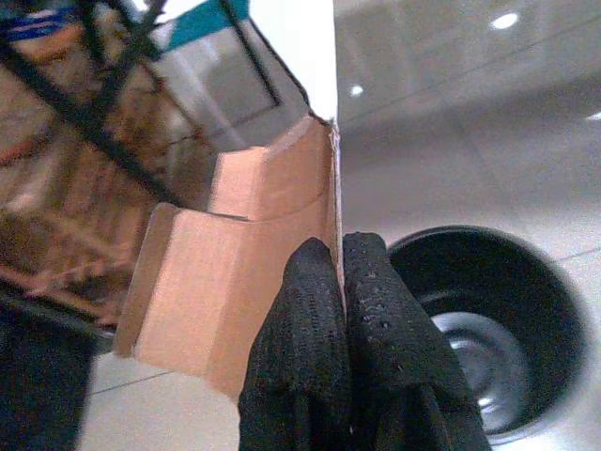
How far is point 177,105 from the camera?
102.8cm

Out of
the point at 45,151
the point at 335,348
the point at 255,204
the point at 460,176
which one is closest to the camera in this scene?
the point at 335,348

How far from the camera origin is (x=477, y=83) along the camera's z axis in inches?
36.57

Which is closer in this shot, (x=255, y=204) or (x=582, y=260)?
(x=255, y=204)

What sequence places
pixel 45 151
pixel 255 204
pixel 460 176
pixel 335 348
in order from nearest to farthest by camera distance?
pixel 335 348, pixel 255 204, pixel 45 151, pixel 460 176

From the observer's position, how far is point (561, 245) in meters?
0.683

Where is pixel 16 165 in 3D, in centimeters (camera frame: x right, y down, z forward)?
(-45.5, -9.2, 60.4)

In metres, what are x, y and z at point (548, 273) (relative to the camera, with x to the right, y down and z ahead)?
(0.283, 0.058, 0.435)

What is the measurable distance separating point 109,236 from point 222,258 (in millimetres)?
605

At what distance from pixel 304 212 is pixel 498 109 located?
881 millimetres

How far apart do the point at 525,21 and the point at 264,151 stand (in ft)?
3.586

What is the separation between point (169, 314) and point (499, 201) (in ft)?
2.429

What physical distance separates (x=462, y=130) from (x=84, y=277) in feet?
2.789

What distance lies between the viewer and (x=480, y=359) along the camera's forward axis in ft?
2.036

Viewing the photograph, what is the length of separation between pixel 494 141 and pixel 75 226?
83.5 centimetres

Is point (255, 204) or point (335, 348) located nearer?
point (335, 348)

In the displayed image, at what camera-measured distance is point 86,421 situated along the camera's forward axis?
0.821m

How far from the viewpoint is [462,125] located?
2.902 ft

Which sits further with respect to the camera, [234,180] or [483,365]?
[483,365]

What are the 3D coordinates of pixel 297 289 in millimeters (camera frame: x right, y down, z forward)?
(-1, 12, 68)

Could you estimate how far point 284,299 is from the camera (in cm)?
6.7

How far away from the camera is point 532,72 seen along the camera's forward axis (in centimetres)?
89.0

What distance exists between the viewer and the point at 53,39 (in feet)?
2.873
